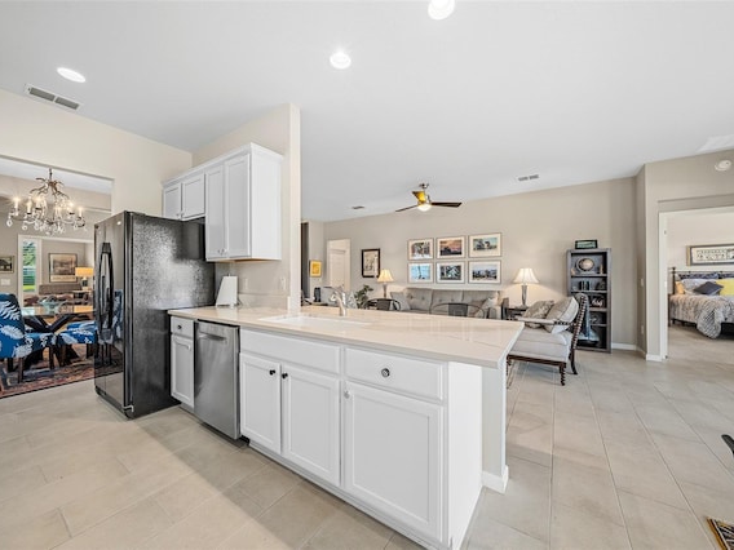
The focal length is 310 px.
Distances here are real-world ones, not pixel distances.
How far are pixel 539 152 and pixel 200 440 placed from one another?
464 cm

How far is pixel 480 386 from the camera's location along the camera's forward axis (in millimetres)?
1642

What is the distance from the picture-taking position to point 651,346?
428 centimetres

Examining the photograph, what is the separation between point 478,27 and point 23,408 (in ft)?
15.4

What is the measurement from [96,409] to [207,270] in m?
1.52

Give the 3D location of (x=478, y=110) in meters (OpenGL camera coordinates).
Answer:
(1.05, 1.55, -2.87)

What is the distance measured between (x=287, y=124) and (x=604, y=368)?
471 centimetres

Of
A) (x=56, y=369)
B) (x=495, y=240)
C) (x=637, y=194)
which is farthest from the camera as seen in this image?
(x=495, y=240)

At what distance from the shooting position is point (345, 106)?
278cm

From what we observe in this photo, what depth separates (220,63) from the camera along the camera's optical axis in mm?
2176

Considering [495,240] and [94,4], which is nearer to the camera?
[94,4]

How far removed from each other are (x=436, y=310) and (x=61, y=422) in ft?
17.7

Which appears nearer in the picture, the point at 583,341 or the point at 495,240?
the point at 583,341

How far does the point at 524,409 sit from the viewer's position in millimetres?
2776

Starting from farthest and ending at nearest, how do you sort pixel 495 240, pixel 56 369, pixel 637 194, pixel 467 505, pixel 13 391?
1. pixel 495 240
2. pixel 637 194
3. pixel 56 369
4. pixel 13 391
5. pixel 467 505

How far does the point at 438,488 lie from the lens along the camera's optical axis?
1232mm

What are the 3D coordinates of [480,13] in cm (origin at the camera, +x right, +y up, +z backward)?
(66, 153, -179)

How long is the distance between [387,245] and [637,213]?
4.57 meters

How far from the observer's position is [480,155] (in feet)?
12.9

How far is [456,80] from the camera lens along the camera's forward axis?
2423 millimetres

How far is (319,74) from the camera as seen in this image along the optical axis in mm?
2313

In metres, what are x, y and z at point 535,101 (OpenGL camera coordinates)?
(1.49, 1.54, -2.71)

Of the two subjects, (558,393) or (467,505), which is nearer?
(467,505)
